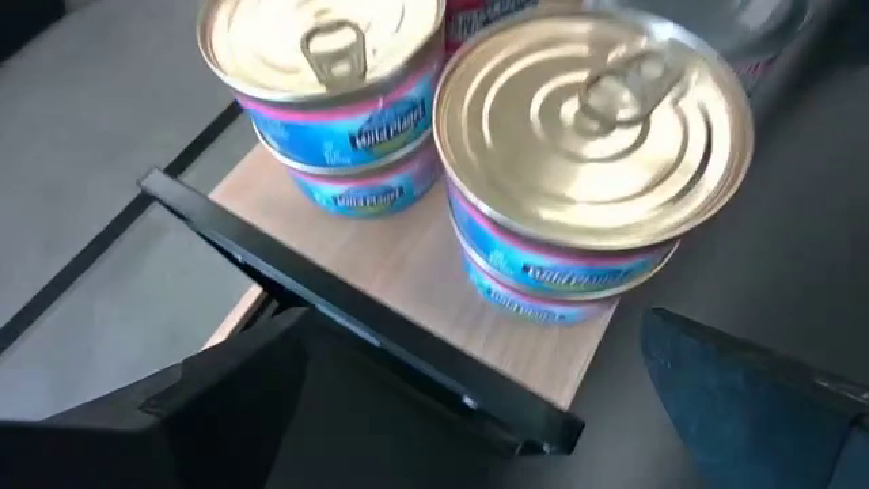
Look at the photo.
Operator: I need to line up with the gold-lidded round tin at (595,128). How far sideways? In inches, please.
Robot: 1.4 inches to the right
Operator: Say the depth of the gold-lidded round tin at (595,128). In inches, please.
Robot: 5.0 inches
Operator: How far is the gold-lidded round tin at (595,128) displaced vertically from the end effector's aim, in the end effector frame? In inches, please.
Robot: 1.8 inches up
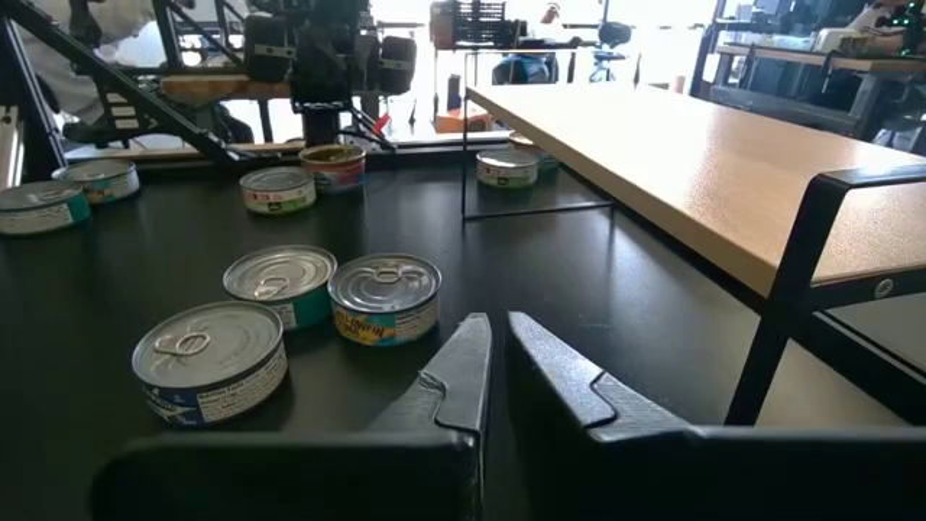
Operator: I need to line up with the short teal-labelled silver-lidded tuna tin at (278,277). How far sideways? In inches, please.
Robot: 5.9 inches to the left
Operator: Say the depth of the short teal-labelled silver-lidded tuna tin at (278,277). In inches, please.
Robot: 14.1 inches
